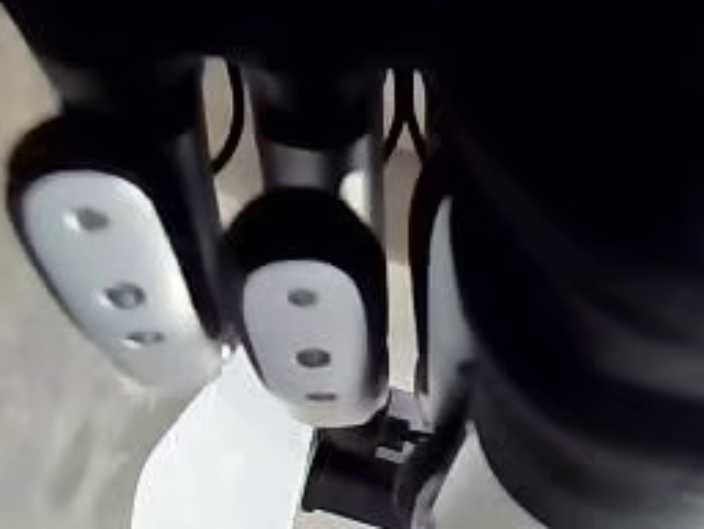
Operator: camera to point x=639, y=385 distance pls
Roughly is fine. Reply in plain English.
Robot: Along the camera's viewing axis, point x=639, y=385 is 6 centimetres out.
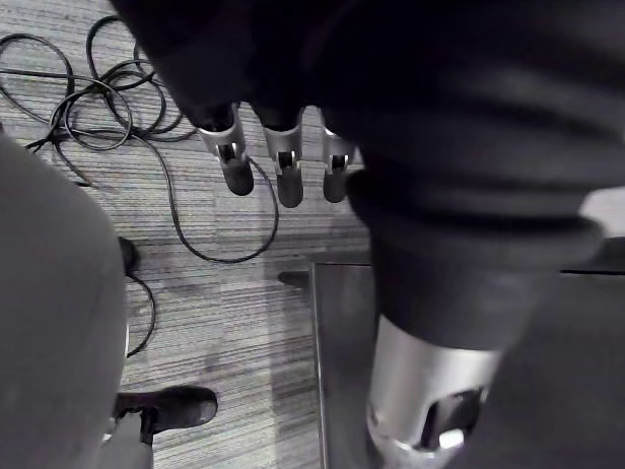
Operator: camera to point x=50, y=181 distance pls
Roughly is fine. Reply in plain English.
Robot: Along the camera's viewing axis, point x=50, y=181 is 15 centimetres out.
